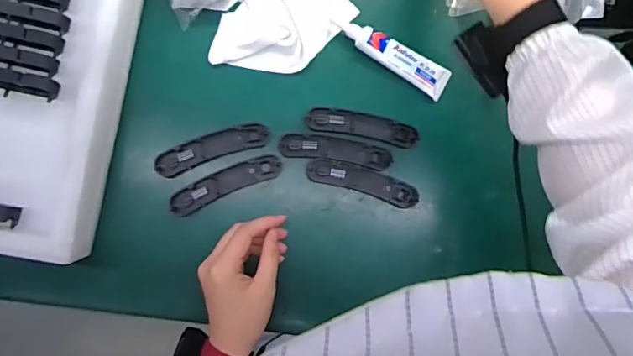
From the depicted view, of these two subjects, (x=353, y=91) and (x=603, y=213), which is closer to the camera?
(x=603, y=213)

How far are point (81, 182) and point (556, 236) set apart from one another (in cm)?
42.4

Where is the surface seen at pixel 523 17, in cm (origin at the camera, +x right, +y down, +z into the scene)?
(17.3, -13.4, 39.5)

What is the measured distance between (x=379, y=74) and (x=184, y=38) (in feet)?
0.71

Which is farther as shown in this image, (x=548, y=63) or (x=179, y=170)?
(x=179, y=170)

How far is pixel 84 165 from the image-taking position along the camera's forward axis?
446 millimetres

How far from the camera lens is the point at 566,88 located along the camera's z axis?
1.214 ft

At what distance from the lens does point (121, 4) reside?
0.46 m

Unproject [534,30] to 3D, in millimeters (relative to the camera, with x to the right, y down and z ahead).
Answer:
(180, -122, 391)

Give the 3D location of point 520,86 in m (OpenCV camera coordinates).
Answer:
(0.171, -0.077, 0.396)

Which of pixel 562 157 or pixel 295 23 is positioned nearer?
pixel 562 157

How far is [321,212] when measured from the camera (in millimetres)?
517

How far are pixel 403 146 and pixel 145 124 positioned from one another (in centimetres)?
28.1

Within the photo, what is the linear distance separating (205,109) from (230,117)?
0.03 meters

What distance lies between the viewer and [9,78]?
465 millimetres

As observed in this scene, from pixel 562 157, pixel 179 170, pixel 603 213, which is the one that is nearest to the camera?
pixel 603 213

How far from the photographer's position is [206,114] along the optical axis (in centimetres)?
51.2

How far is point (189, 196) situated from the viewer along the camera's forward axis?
0.50m

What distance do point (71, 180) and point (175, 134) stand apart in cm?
11.2

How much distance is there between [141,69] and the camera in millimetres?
513

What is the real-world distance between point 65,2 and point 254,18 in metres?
0.19

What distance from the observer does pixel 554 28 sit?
391 mm

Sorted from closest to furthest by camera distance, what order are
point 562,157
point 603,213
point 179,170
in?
point 603,213
point 562,157
point 179,170
